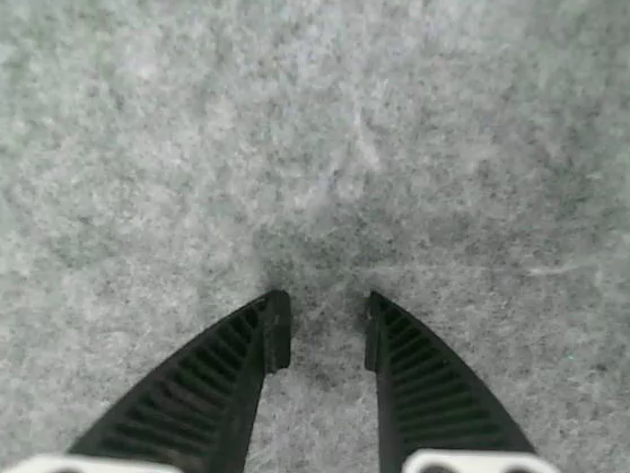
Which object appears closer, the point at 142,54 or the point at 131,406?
the point at 131,406

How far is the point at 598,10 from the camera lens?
0.117 metres

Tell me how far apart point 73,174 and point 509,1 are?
113 millimetres

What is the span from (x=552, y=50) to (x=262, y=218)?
8.1 cm

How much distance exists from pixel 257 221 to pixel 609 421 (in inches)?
4.59

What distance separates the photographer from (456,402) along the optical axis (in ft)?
0.293

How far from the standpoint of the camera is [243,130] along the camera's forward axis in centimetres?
12.6

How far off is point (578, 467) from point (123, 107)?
16.3 centimetres

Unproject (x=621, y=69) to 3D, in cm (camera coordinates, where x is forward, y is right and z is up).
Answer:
(12.2, 7.3, 4.0)

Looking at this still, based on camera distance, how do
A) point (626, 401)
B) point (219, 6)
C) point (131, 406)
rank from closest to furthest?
point (131, 406), point (219, 6), point (626, 401)

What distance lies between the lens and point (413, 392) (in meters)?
0.093

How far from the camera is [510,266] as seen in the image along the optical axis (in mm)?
137

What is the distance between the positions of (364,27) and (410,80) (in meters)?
0.017

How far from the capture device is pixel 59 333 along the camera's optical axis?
141mm

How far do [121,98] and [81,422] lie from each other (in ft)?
0.306

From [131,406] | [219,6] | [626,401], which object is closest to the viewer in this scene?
[131,406]

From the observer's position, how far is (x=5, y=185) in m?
0.129

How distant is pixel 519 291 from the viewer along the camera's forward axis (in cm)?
13.9

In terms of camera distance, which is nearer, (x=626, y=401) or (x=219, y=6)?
(x=219, y=6)

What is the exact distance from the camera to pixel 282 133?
12.6 cm

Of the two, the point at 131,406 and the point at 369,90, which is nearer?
the point at 131,406

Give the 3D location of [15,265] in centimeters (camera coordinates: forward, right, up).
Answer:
(13.5, -7.9, -0.8)

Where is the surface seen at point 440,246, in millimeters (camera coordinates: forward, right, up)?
(135, 33, -3)
